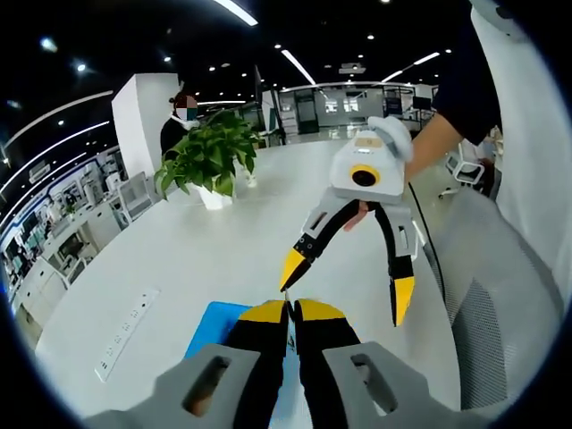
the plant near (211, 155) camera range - 19.4 inches
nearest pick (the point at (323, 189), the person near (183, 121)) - the point at (323, 189)
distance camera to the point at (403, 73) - 151.1 inches
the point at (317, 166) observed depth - 36.3 inches
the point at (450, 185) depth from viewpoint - 84.7 inches
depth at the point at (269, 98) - 72.0 inches
